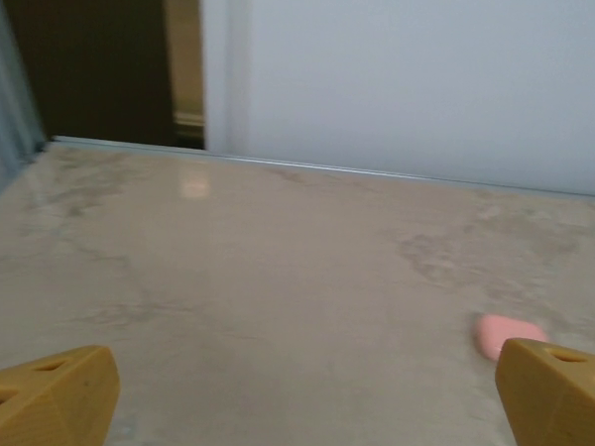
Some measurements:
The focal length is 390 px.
Q1. What's the camera's distance to the point at [531, 95] in m?
A1. 0.568

Q2. how far is the point at [377, 56] from the point at [268, 356] in real life
(in m)
A2. 0.431

Q3. distance from camera to the point at [14, 415] in m?
A3. 0.067

Q4. How far off is the point at [377, 56] from whoever took this picture in m?
A4. 0.542

Q5. Measure the straight-line distance from the point at [457, 392] to the point at [14, 415]. (in m)
A5. 0.319

Q6. Estimate depth: the point at [259, 36]. (in m)
A6. 0.532

Q7. From the camera's point of view, which is nearer: the point at [457, 392] or the point at [427, 318]?
A7. point at [457, 392]

Q8. What is the distance between the camera and the point at [268, 356] in m?
A8. 0.319

